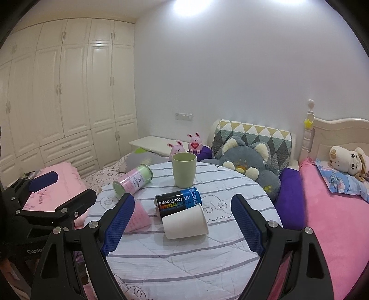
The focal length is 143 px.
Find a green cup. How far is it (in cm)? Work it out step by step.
Pixel: (184, 169)
Opposite edges: (172, 170), (195, 170)
Span in pixels = 195 - 172 = 23 px
Actual span ≈ 7.3 cm
Distance from the camera = focal length · actual span / span in pixels = 143 · 7.3 / 23 = 45.4 cm
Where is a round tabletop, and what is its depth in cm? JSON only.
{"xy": [184, 261], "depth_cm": 22.7}
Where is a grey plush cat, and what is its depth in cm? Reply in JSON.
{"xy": [251, 159], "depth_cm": 90.4}
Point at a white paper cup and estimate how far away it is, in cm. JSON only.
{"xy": [185, 221], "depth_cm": 26.7}
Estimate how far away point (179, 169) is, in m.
0.441
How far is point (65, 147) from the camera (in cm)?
136.9
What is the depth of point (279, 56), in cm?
74.0
